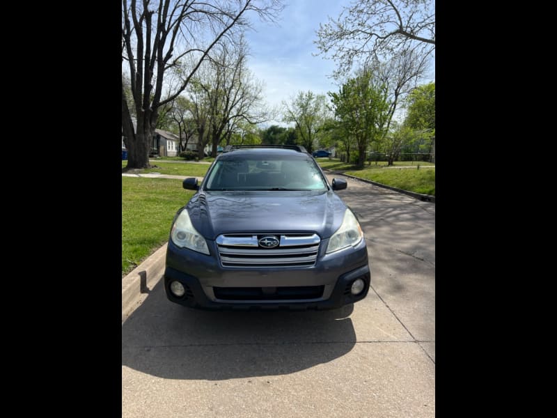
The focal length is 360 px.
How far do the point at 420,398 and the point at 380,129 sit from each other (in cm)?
3132

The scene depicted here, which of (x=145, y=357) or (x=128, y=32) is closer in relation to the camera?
(x=145, y=357)

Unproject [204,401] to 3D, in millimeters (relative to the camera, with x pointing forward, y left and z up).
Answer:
(2369, 485, -1260)

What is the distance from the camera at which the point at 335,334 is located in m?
3.30

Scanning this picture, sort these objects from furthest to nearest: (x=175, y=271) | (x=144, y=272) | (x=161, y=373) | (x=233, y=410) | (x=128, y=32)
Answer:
1. (x=128, y=32)
2. (x=144, y=272)
3. (x=175, y=271)
4. (x=161, y=373)
5. (x=233, y=410)

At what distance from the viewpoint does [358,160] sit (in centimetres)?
3647

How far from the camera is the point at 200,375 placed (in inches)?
105

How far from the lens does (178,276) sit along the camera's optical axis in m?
3.15

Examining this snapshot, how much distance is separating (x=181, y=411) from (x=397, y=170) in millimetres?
23486

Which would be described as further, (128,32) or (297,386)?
(128,32)

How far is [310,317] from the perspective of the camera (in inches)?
144

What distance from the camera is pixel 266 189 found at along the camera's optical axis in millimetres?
4414

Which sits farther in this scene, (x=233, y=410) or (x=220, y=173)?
(x=220, y=173)

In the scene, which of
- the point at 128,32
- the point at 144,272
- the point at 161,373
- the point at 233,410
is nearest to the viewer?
the point at 233,410

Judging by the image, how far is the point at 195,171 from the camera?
982 inches

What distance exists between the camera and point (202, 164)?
36875 millimetres

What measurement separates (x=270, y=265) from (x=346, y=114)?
99.5 ft

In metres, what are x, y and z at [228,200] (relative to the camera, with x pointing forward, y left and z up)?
(3.87, 0.54, 0.09)

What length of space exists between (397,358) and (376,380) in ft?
1.23

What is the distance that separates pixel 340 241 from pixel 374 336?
2.98 ft

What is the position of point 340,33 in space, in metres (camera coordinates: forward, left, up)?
(16.39, -2.82, 7.96)

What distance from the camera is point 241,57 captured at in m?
29.7

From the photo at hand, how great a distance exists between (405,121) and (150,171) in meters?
24.2
